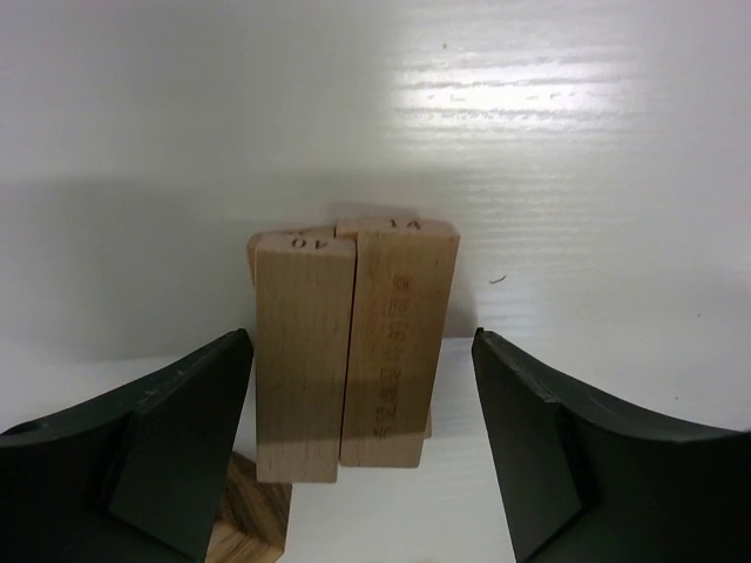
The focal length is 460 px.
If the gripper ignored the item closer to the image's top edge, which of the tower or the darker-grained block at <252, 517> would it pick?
The darker-grained block
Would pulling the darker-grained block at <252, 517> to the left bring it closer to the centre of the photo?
No
